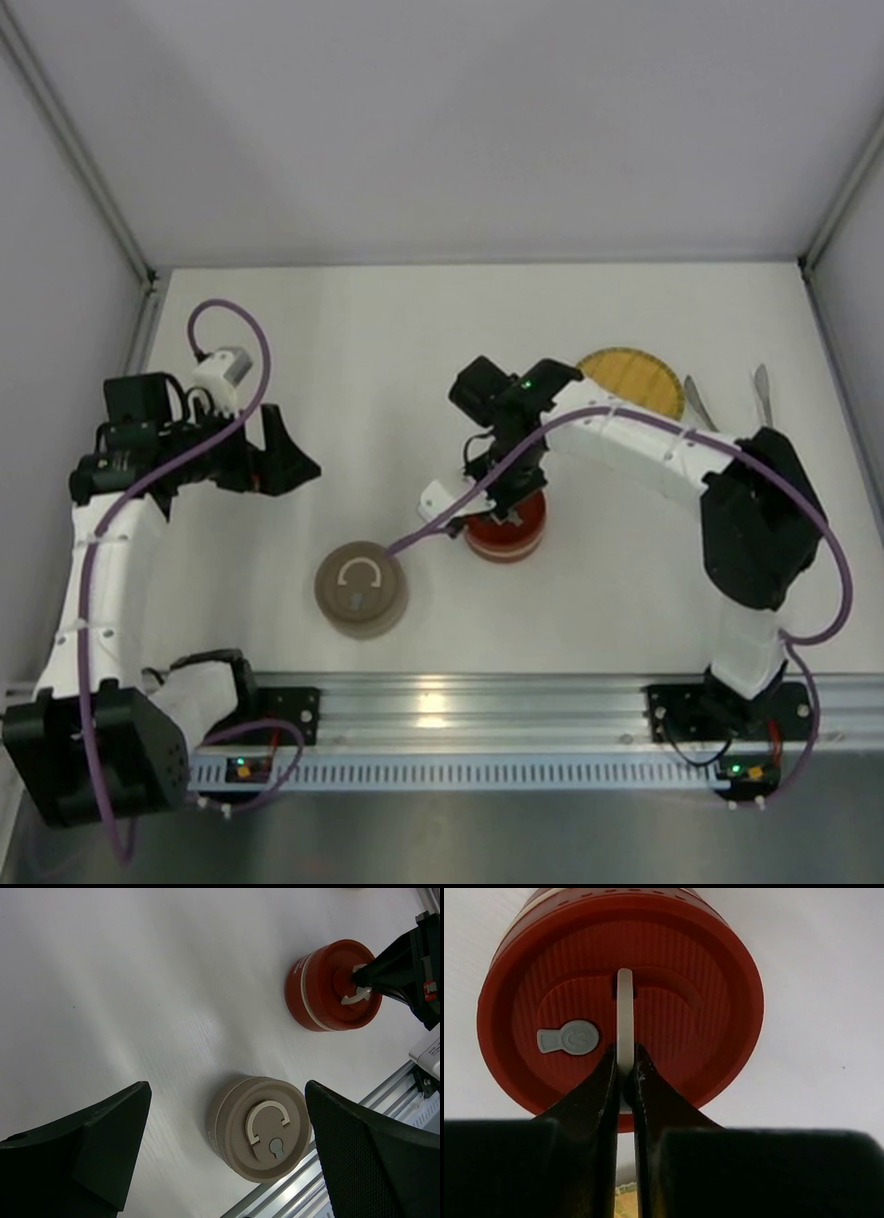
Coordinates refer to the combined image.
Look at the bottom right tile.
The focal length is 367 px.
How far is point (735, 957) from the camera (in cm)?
13.5
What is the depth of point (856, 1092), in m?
0.285
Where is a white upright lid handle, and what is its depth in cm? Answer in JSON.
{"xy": [625, 1009], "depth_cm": 12.9}
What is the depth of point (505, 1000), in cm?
13.9
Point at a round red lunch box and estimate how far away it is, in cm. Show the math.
Position in the image: (680, 999)
Opposite edges: (482, 990), (760, 979)
Apparent span = √((760 - 482)² + (990 - 979)²) = 278 px
True span ≈ 10.5 cm
Distance = focal length · true span / apparent span = 367 · 10.5 / 278 = 13.9 cm
